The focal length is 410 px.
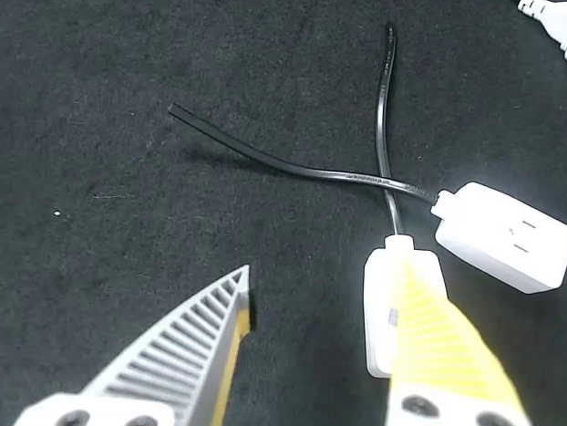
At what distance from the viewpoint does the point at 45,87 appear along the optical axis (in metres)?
0.208

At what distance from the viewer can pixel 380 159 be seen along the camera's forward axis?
0.201 meters

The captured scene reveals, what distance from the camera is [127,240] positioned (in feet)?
0.606

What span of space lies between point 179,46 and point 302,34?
0.067 meters

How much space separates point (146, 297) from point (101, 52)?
0.433 feet

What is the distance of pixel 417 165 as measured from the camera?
8.03 inches

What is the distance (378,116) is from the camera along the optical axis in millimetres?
207

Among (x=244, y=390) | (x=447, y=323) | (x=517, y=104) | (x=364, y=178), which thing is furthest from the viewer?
(x=517, y=104)

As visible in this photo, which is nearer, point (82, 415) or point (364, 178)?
point (82, 415)

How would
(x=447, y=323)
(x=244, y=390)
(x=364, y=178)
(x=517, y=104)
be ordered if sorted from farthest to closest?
1. (x=517, y=104)
2. (x=364, y=178)
3. (x=244, y=390)
4. (x=447, y=323)

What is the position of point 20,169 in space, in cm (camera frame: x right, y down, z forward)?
(-12.4, -2.1, 19.3)

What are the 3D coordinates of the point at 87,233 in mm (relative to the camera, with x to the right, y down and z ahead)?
(-88, 9, 185)

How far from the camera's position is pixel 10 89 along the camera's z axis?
206 mm

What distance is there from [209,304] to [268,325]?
0.235 ft

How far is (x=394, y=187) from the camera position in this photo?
7.47 inches

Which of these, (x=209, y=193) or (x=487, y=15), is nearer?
(x=209, y=193)

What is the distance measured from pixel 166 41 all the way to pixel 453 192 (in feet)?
0.546

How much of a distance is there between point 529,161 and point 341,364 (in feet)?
0.445

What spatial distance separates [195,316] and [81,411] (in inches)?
1.40

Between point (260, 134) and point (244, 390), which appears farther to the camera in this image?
point (260, 134)

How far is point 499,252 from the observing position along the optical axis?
0.562ft

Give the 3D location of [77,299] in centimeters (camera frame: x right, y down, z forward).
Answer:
(-8.8, 3.7, 17.5)

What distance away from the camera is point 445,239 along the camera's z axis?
18.1cm
